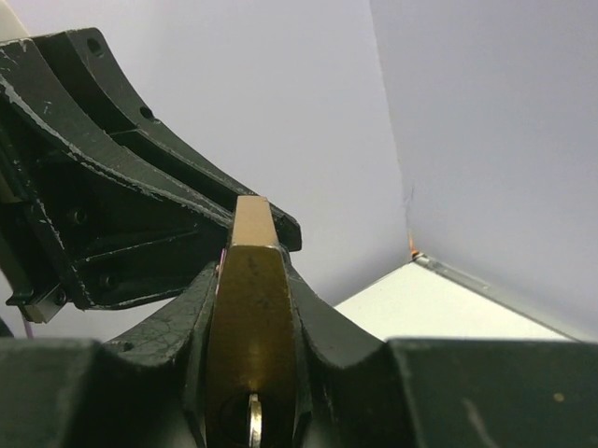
Which of the spot at pixel x=461, y=314 and the spot at pixel x=536, y=33 is at the front, depth-wise?
spot at pixel x=536, y=33
What's the depth of the spot at pixel x=508, y=75 in this frame? Measure in centimeters. Just the number.
64.0
Tell which is farther away: the spot at pixel x=330, y=146 or the spot at pixel x=560, y=329.
spot at pixel x=330, y=146
